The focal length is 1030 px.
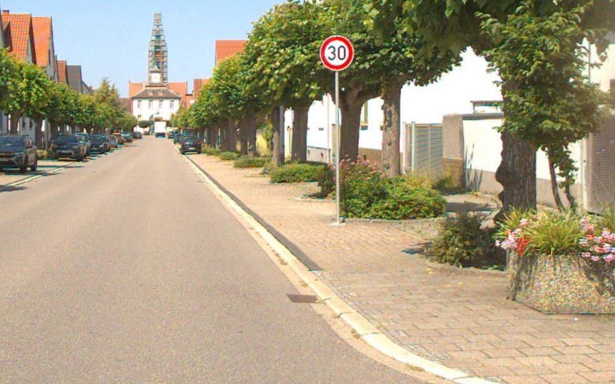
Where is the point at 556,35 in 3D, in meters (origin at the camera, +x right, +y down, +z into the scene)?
(2.27, -1.37, 9.65)

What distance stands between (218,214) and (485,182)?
21.7 ft

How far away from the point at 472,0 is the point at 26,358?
18.4 ft

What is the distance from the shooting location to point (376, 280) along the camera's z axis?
11925 mm

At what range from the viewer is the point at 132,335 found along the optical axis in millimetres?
8308

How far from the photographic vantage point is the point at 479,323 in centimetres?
915

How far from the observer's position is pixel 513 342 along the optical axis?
27.6 feet

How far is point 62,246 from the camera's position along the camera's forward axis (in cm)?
1481

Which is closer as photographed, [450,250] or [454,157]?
[450,250]

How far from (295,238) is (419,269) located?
4.59m

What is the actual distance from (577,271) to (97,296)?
4.61 m

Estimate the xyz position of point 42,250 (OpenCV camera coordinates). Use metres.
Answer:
(-3.76, 0.81, 14.45)

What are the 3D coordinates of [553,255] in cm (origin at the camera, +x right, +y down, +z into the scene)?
(215, 53, 940)

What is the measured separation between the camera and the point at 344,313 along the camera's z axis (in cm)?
983

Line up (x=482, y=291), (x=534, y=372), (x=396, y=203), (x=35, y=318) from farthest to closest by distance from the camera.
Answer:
(x=396, y=203) > (x=482, y=291) > (x=35, y=318) > (x=534, y=372)

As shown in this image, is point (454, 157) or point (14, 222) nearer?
point (14, 222)

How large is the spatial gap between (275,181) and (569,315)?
23.3 meters

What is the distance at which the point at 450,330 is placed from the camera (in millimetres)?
8838

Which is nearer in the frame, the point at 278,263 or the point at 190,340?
the point at 190,340

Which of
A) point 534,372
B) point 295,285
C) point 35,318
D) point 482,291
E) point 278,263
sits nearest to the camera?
point 534,372

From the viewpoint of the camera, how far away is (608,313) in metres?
8.85

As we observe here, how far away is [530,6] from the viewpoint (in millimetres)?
10457

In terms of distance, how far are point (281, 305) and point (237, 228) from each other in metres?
8.81
